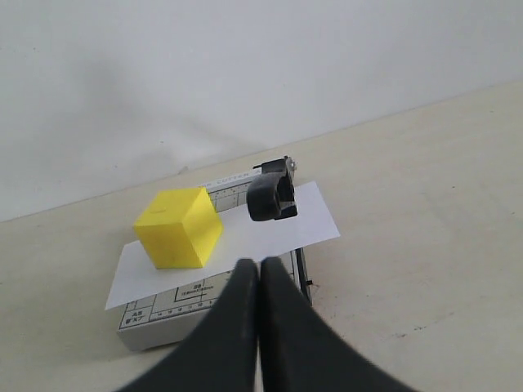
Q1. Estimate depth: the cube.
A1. I'd estimate 39.7 cm.

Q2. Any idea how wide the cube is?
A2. It measures about 8.5 cm.

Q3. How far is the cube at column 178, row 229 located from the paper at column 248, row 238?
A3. I'd say 8.0 cm.

